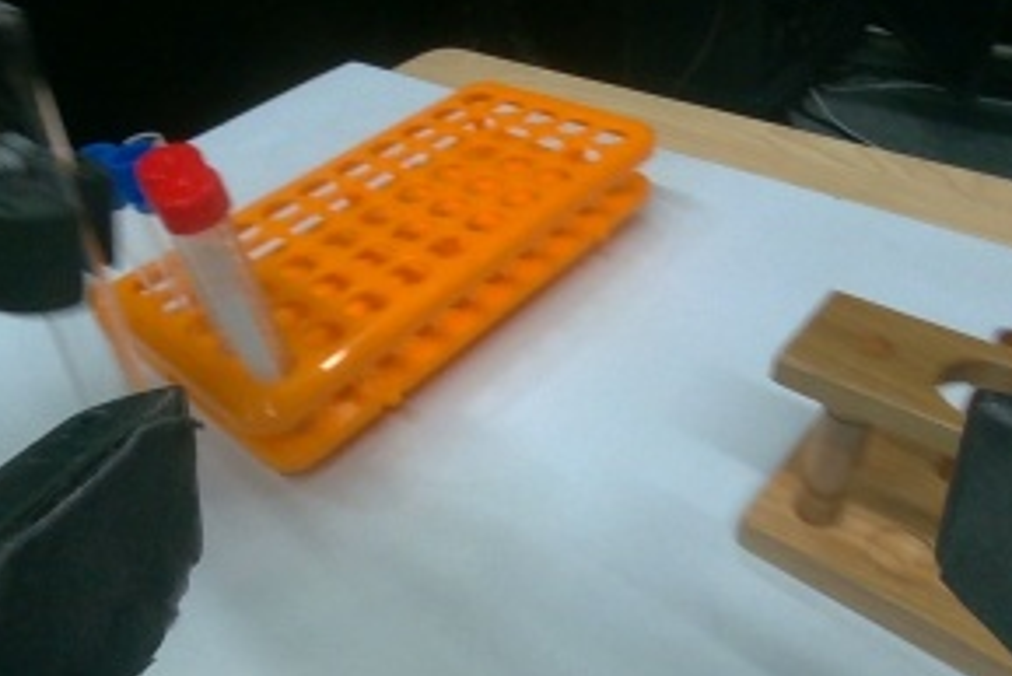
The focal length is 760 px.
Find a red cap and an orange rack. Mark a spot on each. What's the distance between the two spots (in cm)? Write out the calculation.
Red cap: at (183, 187), depth: about 21.6 cm
Orange rack: at (442, 222), depth: about 32.7 cm
Gap across the image: about 6.9 cm
Depth gap = 32.7 - 21.6 = 11.1 cm
Distance = sqrt(gap across the image^2 + depth gap^2) = sqrt(6.9^2 + 11.1^2) = 13.1 cm
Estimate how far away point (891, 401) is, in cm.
17.7
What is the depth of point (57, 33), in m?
0.98
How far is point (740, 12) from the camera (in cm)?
144.3
